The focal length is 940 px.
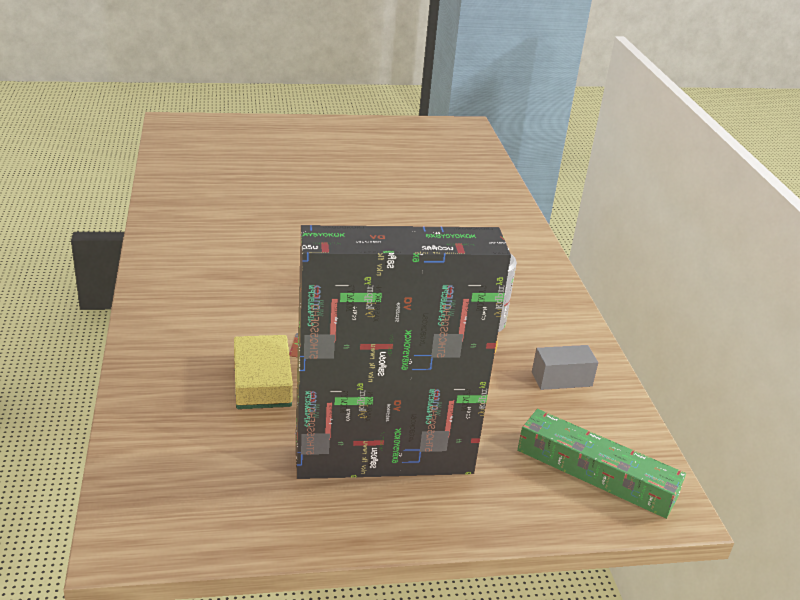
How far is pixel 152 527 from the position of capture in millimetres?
988

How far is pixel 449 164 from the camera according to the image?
1795mm

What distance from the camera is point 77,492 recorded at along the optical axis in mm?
2118

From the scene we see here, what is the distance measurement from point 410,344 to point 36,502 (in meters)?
1.435

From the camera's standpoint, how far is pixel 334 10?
416.4 cm

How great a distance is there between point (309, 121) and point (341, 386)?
103.2cm

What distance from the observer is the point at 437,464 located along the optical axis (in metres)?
1.077

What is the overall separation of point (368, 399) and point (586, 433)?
27.8 centimetres

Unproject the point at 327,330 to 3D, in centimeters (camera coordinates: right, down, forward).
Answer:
(-7.4, 3.1, 95.3)

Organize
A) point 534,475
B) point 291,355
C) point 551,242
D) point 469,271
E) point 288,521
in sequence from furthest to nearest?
point 551,242
point 291,355
point 534,475
point 288,521
point 469,271

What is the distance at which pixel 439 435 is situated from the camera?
3.452 feet

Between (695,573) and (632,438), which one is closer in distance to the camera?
(632,438)

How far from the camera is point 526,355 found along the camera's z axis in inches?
51.10

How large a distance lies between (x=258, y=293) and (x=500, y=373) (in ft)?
1.235

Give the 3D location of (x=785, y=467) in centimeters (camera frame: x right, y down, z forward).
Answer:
(57.0, 24.8, 138.7)

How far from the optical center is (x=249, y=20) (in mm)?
4120

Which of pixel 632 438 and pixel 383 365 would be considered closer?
pixel 383 365
